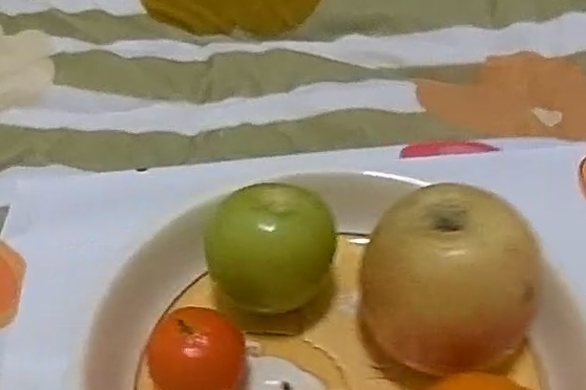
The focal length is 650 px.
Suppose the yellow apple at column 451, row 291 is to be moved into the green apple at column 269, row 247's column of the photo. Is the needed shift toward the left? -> yes
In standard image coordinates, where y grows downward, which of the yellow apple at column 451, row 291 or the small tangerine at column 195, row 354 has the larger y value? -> the small tangerine
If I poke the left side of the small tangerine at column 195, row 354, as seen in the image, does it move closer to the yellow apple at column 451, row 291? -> yes
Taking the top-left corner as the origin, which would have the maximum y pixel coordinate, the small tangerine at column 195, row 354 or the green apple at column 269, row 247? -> the small tangerine
